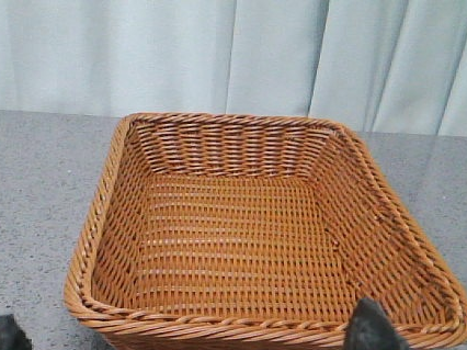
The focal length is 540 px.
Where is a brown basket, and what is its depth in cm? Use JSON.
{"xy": [238, 233], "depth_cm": 47.9}
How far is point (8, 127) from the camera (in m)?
0.683
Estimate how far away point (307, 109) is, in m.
0.746
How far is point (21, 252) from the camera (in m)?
0.452
